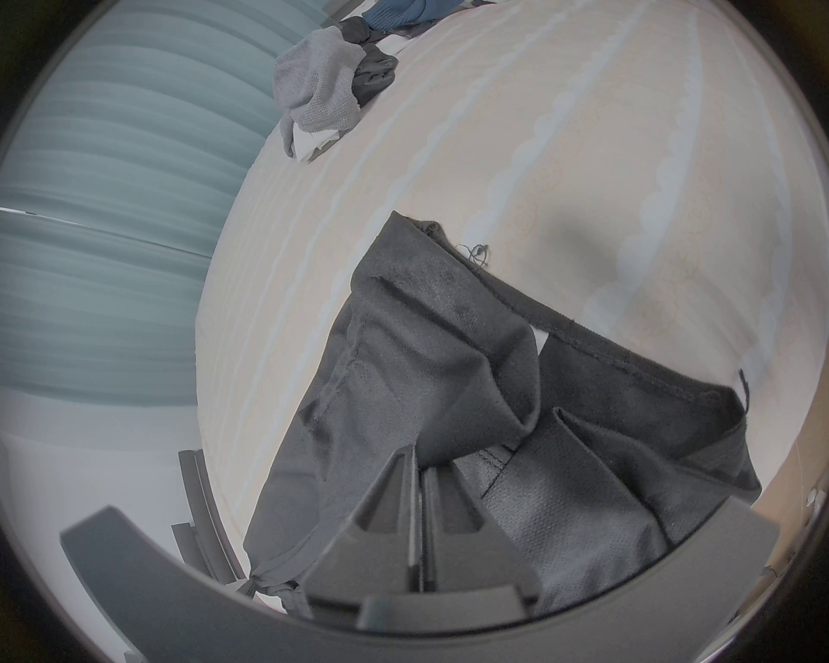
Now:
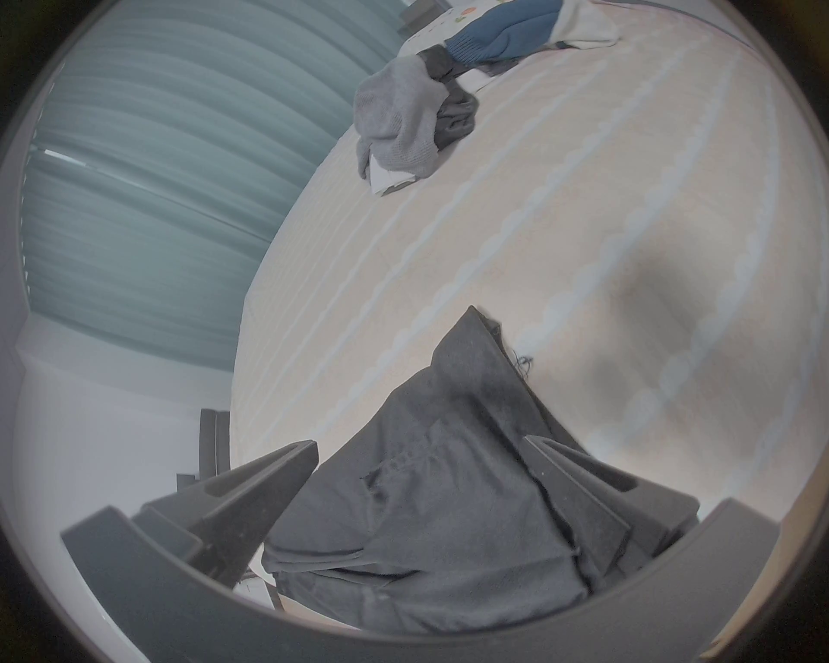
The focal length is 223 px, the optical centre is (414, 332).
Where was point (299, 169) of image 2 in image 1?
[231, 177]
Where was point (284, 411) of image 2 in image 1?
[242, 417]
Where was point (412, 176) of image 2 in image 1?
[335, 132]
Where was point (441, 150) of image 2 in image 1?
[362, 105]
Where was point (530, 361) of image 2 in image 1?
[485, 250]
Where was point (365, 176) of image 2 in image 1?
[292, 153]
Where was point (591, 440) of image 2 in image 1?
[588, 314]
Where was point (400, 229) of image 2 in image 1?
[327, 182]
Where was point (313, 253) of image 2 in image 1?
[249, 244]
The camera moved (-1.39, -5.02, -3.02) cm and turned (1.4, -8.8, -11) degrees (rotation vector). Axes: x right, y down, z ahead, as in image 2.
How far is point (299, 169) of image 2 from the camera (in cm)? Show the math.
In image 1: (231, 177)
Lens distortion: too large to triangulate
Depth ≈ 103.4 cm
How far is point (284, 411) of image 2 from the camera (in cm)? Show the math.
In image 1: (242, 417)
Lens distortion: too large to triangulate
Depth ≈ 35.8 cm
